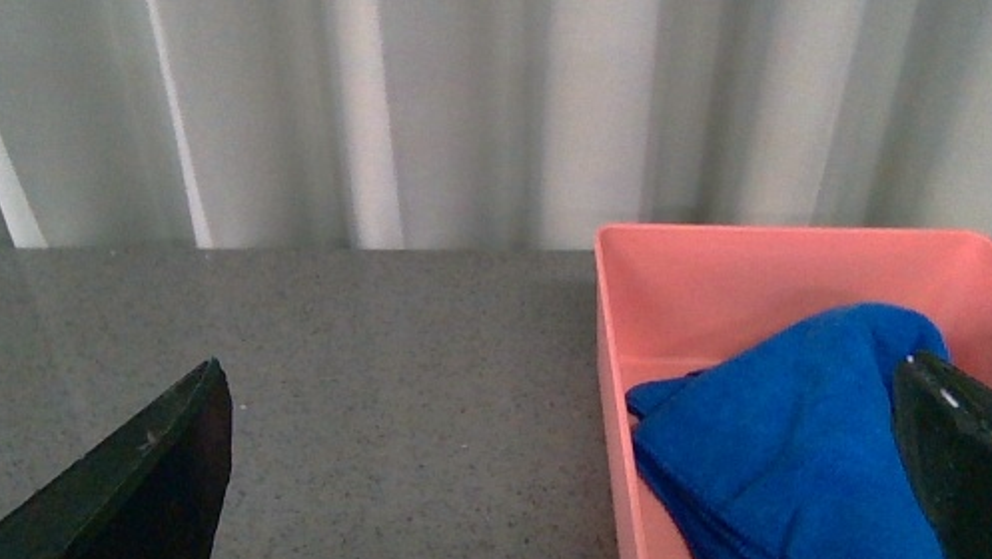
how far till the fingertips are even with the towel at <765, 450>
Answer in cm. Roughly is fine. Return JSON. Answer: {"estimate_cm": 21}
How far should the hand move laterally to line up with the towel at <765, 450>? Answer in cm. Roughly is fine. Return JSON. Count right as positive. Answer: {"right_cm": 14}
